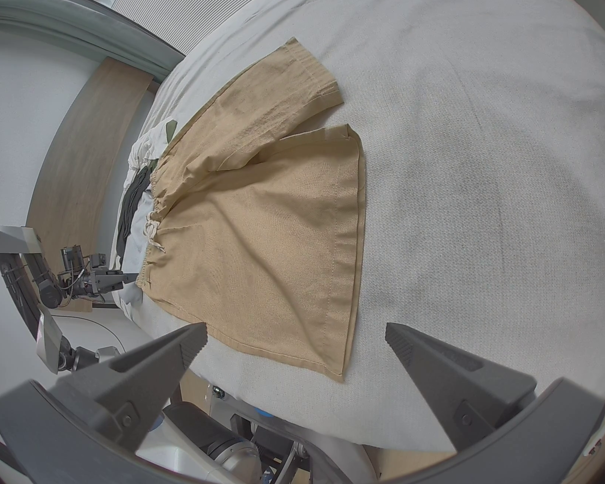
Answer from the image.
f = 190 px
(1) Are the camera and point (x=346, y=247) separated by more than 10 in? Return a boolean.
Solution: false
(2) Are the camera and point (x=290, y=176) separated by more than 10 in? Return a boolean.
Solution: false
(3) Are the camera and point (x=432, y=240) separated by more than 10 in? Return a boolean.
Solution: false
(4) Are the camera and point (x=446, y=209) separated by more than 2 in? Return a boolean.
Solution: true
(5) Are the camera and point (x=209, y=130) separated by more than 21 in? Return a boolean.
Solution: false
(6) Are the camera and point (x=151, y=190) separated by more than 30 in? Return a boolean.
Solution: false
